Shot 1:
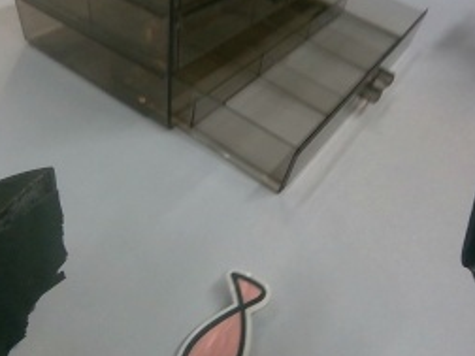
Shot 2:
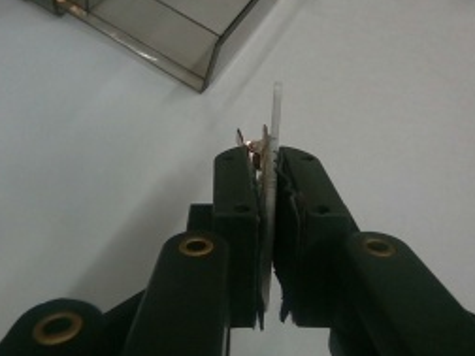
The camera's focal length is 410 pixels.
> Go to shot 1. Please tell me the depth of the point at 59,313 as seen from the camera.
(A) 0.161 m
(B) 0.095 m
A
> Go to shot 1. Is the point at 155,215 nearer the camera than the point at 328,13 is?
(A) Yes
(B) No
A
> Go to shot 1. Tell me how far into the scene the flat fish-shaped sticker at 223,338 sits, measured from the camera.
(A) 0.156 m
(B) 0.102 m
A
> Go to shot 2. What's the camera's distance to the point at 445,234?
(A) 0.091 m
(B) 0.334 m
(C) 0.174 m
C
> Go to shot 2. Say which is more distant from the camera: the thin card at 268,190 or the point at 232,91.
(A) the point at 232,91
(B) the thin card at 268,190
A
